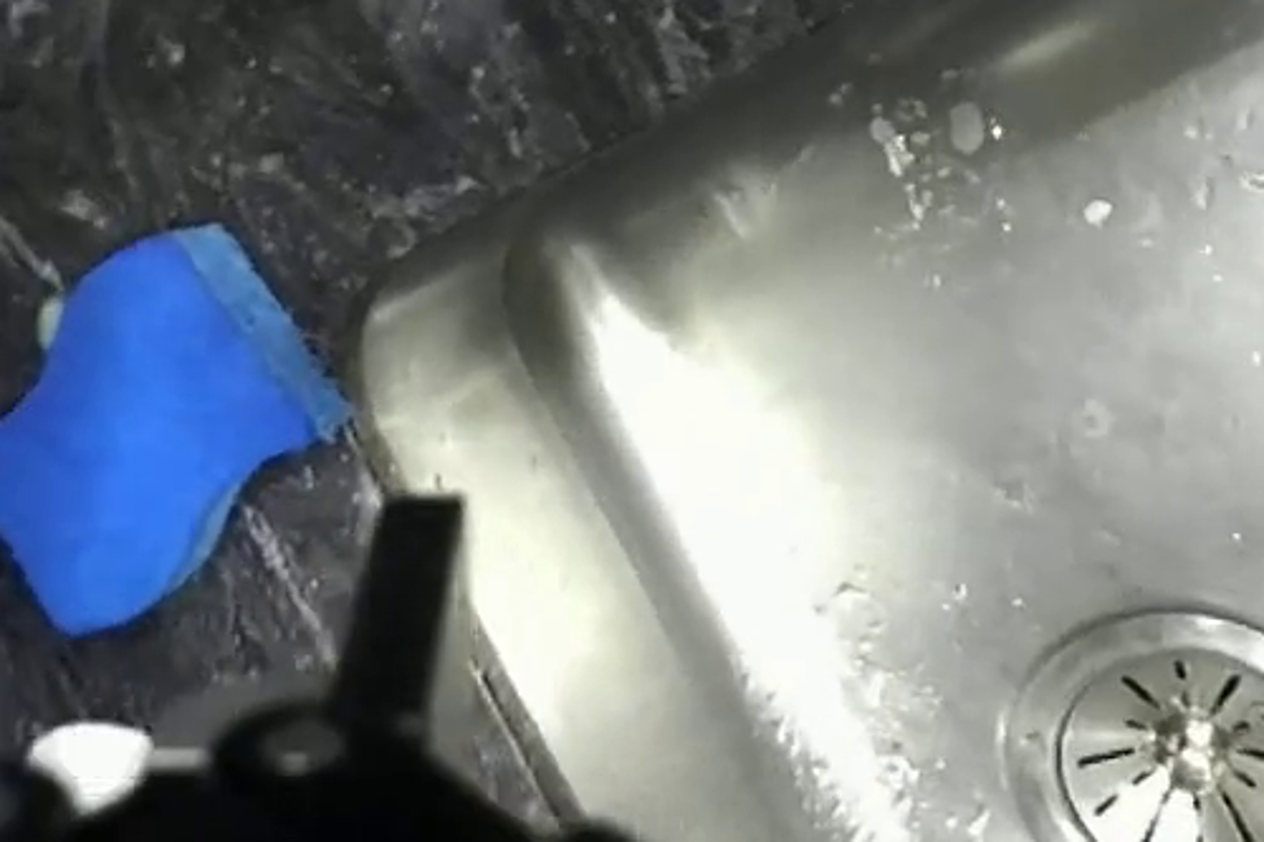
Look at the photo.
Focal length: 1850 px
1. Confirm or deny: the blue cloth is wider than 10 centimeters.
nope
2. Distance of the blue cloth from the lens? (Unit: cm) Roughly is fine. Number only.
50
